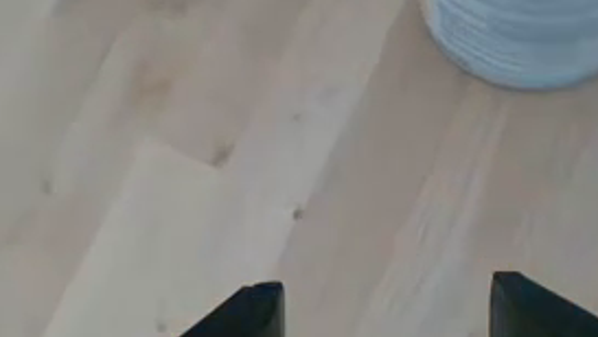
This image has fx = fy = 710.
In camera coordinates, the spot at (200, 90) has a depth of 36.9 centimeters.
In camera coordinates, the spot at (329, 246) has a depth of 33.0 centimeters.
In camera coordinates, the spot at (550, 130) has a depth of 31.9 centimeters.
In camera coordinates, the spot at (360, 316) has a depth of 31.7 centimeters.
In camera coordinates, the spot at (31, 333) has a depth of 35.5 centimeters.
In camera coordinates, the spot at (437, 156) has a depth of 32.9 centimeters.
